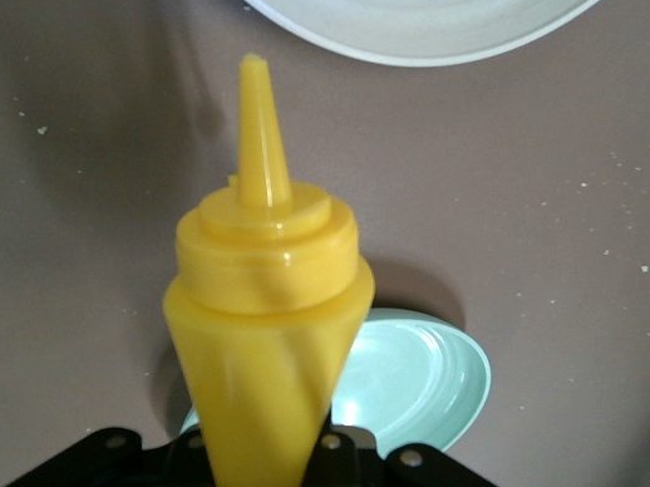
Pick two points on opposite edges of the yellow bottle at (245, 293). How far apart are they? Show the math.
Physical span ~ 3.6 cm
Endpoints: (178, 271), (357, 330)
Span in the image = sqrt((357 - 178)**2 + (330 - 271)**2) = 188 px
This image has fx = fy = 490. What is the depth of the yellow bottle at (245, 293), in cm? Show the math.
Distance = focal length * physical span / span in the image = 490 * 3.6 / 188 = 9.4 cm
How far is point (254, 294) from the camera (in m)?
0.086
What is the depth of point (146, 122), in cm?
18.2
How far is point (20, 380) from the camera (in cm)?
23.9
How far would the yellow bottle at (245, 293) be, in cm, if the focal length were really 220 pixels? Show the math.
Distance = focal length * physical span / span in the image = 220 * 3.6 / 188 = 4.2 cm
